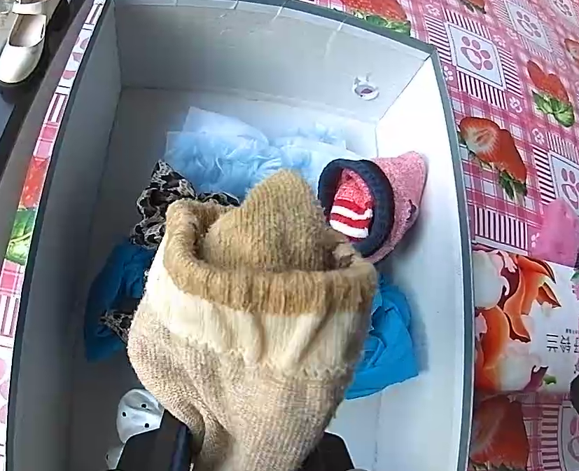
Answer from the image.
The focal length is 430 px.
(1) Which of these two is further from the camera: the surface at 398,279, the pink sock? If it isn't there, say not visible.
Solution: the surface at 398,279
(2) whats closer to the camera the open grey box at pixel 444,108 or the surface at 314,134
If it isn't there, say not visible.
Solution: the open grey box at pixel 444,108
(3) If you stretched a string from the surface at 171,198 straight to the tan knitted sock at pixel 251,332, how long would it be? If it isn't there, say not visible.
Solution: around 13.9 cm
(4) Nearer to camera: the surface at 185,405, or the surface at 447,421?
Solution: the surface at 185,405
